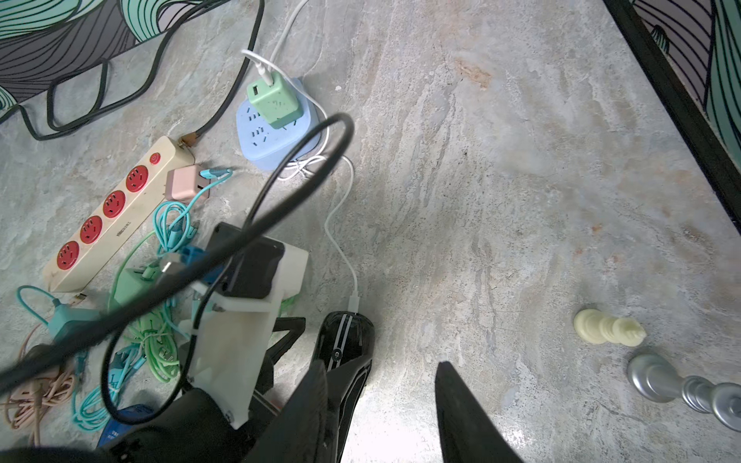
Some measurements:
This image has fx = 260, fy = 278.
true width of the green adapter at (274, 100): 4.6cm
